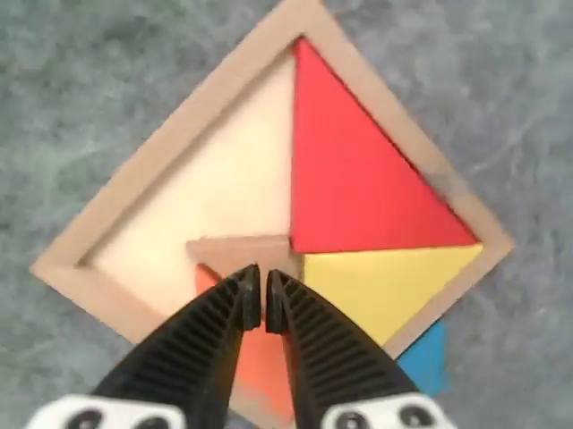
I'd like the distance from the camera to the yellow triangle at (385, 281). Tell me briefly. Looking through the camera, the yellow triangle at (385, 281) is about 5.8 in away.
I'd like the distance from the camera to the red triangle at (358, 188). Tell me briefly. Looking through the camera, the red triangle at (358, 188) is about 5.4 in away.
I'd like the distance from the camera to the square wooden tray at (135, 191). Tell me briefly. Looking through the camera, the square wooden tray at (135, 191) is about 5.1 in away.
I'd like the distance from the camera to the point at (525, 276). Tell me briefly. Looking through the camera, the point at (525, 276) is about 6.6 in away.
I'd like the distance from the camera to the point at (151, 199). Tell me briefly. Looking through the camera, the point at (151, 199) is about 5.3 in away.
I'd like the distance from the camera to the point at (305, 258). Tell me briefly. Looking through the camera, the point at (305, 258) is about 5.5 in away.
